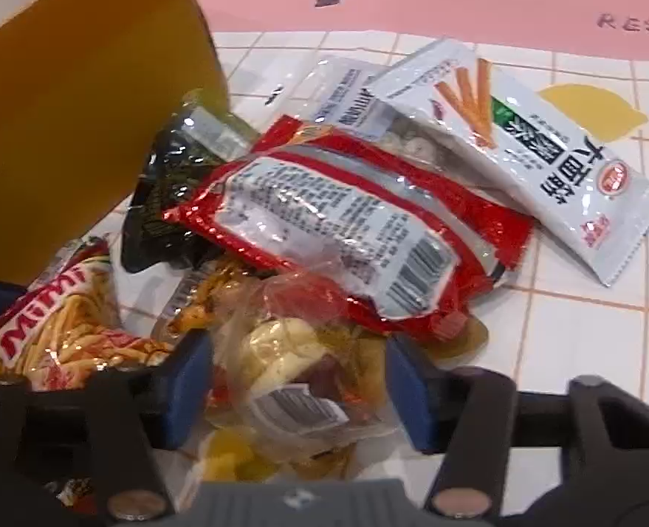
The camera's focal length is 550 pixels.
distance from camera to the surface at [382, 9] - 34.8 centimeters
distance from the surface at [260, 4] to the surface at [150, 189] - 21.6 centimeters
camera-nearest of the surface at [86, 77] and the surface at [219, 6] - the surface at [86, 77]
the surface at [409, 142] camera depth - 24.9 centimeters
depth to the surface at [4, 277] - 24.2 centimeters
Euclidean the surface at [86, 77]–the surface at [219, 6] - 20.8 centimeters
depth difference (the surface at [260, 4] farther than the surface at [150, 189]) - 13.9 centimeters
